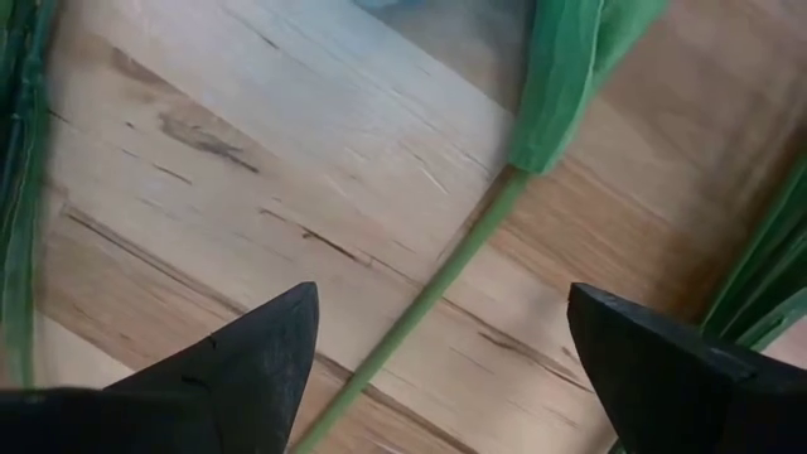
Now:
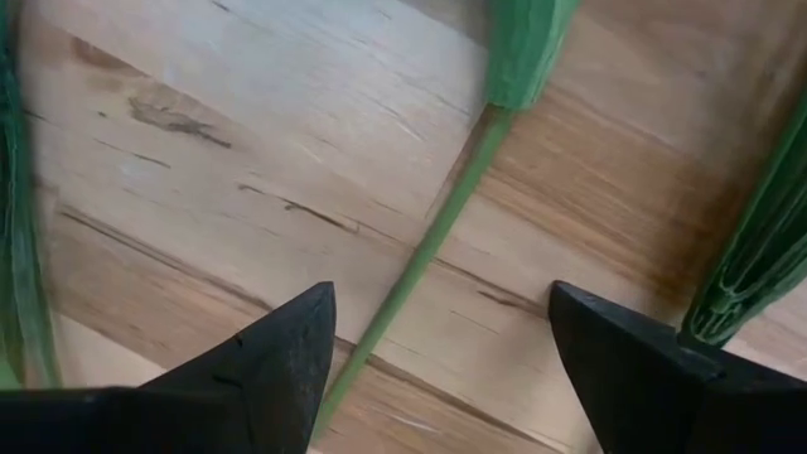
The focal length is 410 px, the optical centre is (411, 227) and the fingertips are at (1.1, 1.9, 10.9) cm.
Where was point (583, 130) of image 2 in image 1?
[589, 197]
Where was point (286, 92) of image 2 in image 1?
[321, 130]
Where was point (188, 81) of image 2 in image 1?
[225, 105]
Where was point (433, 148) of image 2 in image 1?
[453, 197]
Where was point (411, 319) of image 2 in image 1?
[411, 353]
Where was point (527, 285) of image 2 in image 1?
[525, 331]
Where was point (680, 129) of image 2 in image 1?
[672, 206]
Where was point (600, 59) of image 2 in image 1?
[612, 139]
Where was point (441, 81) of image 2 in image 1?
[469, 139]
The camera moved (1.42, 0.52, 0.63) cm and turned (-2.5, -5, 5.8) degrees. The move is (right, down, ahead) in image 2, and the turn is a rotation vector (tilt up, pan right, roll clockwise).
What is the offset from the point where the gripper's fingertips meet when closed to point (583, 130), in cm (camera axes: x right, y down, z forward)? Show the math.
Match in image 1: (589, 197)
Lens distortion: small
Corrected for the turn = (589, 197) rotated by (2.5, 5, -5.8) degrees = (629, 157)
Disparity in x = 629 - 583 = 46 px
Pixels from centre = 629 - 411 = 218 px
Depth = (focal length × move right - pixels from centre × move ahead) / disparity = (410 × 1.42 - 218 × 0.63) / 46 = (582.2 - 137.34) / 46 = 444.86 / 46 = 9.7 cm
Right of the camera = (x - centre x) × depth / focal length = (583 - 411) × 9.7 / 410 = 4.1 cm
Down from the camera = (y - centre y) × depth / focal length = (130 - 227) × 9.7 / 410 = -2.3 cm
Offset = (right, down, depth) - fingertips = (4.1, -2.3, 9.7) - (1.1, 1.9, 10.9) = (3.0, -4.2, -1.2) cm
If I closed now, would that point be between the fingertips? no
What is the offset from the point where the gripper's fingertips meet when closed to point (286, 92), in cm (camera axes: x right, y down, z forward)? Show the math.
Match in image 1: (321, 130)
Lens distortion: small
Corrected for the turn = (321, 130) rotated by (2.5, 5, -5.8) degrees = (347, 120)
Disparity in x = 347 - 286 = 61 px
Pixels from centre = 347 - 411 = -64 px
Depth = (focal length × move right - pixels from centre × move ahead) / disparity = (410 × 1.42 - (-64) × 0.63) / 61 = (582.2 - (-40.32)) / 61 = 622.52 / 61 = 10.2 cm
Right of the camera = (x - centre x) × depth / focal length = (286 - 411) × 10.2 / 410 = -3.1 cm
Down from the camera = (y - centre y) × depth / focal length = (92 - 227) × 10.2 / 410 = -3.4 cm
Offset = (right, down, depth) - fingertips = (-3.1, -3.4, 10.2) - (1.1, 1.9, 10.9) = (-4.2, -5.3, -0.7) cm
If I closed now, would that point be between the fingertips? no
